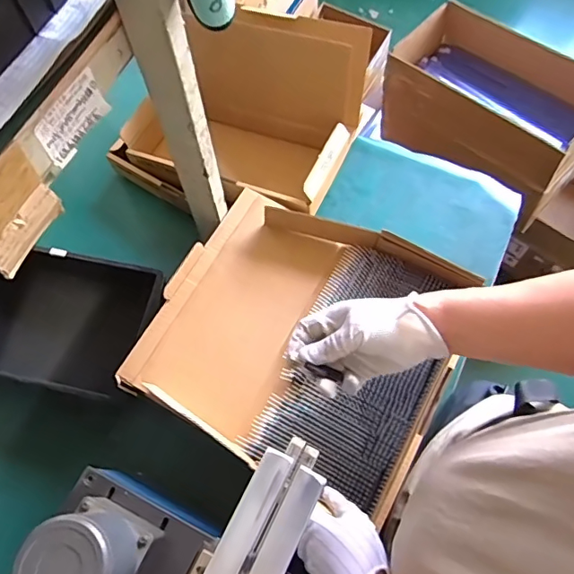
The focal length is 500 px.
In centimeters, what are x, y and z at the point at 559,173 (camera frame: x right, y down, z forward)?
(63.2, -26.3, 116.5)

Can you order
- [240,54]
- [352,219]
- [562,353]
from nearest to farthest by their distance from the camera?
[562,353], [240,54], [352,219]

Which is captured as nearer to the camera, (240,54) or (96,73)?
(96,73)

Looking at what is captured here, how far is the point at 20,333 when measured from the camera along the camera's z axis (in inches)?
31.41

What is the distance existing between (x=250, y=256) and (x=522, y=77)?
0.988 m

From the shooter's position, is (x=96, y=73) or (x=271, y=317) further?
(x=271, y=317)

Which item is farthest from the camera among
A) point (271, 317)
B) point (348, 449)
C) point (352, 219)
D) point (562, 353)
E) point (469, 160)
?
point (469, 160)

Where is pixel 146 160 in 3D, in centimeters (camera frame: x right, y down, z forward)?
(-23.2, -21.0, 83.0)

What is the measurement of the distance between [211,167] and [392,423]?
0.384 m

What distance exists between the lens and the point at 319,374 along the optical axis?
487mm

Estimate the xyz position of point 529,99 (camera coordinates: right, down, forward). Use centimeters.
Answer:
(61.1, -47.3, 126.4)

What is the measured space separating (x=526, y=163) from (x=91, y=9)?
0.994 m

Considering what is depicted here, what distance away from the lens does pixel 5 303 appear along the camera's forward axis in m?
0.788

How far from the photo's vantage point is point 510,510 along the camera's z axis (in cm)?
33.0

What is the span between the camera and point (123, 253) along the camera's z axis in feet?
2.805

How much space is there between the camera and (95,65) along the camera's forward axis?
0.463 metres

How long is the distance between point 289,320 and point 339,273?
0.310ft

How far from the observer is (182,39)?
0.460m

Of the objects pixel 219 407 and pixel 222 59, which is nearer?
pixel 219 407

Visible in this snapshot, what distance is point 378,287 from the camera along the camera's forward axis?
663 mm

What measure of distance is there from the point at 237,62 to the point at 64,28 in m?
0.419

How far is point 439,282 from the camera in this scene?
2.193ft
